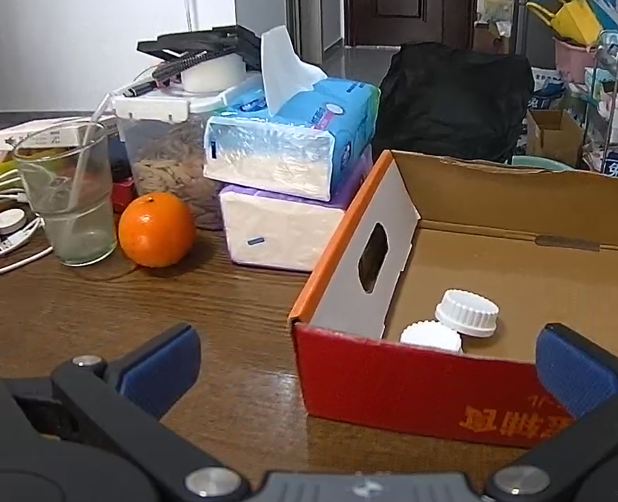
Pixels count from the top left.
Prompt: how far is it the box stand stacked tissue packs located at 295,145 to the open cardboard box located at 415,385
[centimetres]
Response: about 18.8 cm

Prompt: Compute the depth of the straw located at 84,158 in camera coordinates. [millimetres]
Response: about 400 mm

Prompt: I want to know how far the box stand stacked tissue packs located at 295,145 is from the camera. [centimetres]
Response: about 36.1 cm

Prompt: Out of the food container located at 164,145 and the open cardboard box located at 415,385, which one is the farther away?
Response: the food container

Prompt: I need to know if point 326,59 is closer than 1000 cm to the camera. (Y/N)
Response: Y

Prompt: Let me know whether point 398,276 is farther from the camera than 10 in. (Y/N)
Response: Y

